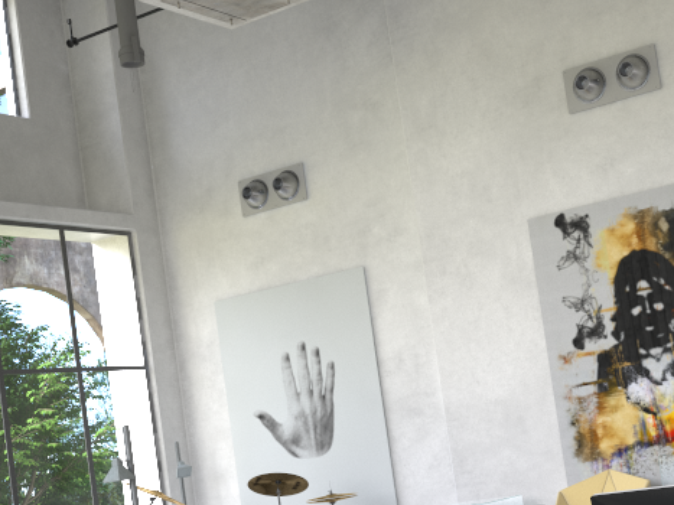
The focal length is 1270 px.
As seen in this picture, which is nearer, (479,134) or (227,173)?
(479,134)

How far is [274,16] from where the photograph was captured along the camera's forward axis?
631 inches

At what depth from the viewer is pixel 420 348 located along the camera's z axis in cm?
1454

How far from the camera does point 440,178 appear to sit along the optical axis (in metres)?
14.0

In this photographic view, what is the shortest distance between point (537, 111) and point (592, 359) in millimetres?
2675

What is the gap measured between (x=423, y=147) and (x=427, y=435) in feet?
10.7

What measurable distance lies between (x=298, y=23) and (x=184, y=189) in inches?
105

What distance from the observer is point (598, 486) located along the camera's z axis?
39.9 ft

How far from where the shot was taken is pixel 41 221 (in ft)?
50.7

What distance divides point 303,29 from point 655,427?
6.65 metres

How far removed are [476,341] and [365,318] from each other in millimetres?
1816

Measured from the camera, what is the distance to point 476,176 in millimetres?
13697

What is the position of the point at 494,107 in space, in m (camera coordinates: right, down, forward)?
(1.69, -1.55, 13.61)

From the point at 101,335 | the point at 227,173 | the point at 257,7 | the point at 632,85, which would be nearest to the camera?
the point at 257,7

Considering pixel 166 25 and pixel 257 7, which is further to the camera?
pixel 166 25

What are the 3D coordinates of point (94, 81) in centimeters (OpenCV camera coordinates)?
(-312, -220, 1721)

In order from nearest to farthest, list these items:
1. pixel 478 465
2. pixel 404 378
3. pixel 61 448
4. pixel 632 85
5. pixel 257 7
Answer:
1. pixel 257 7
2. pixel 632 85
3. pixel 478 465
4. pixel 404 378
5. pixel 61 448

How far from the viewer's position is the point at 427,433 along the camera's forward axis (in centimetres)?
1442

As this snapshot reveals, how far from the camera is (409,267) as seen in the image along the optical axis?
578 inches

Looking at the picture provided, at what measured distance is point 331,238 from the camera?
15366 millimetres

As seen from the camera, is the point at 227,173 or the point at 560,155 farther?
the point at 227,173

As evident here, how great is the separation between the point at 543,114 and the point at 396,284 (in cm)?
279

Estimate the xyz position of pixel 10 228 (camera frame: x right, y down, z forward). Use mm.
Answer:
(-8476, -569, 34532)
